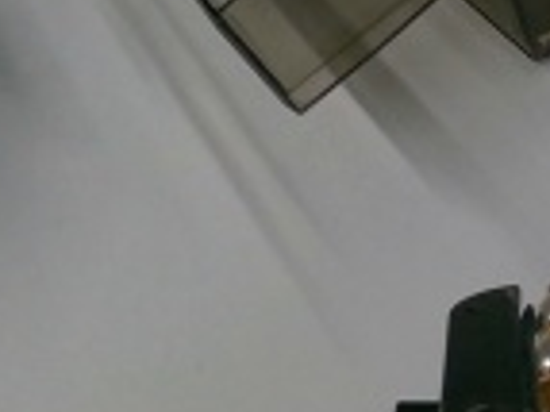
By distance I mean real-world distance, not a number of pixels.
### What's the as-the-crow-flies distance from the point at x=190, y=275 to the point at x=428, y=267? Round it.
roughly 0.07 m

### Answer this for the image: the point at x=328, y=179 closer to the camera than the point at x=428, y=267?
no

### What's the depth of the point at x=498, y=117 in this frame? Round it.
roughly 0.21 m

### I want the depth gap: how far behind the point at x=390, y=13 is the point at x=190, y=275? Round it.
roughly 0.05 m

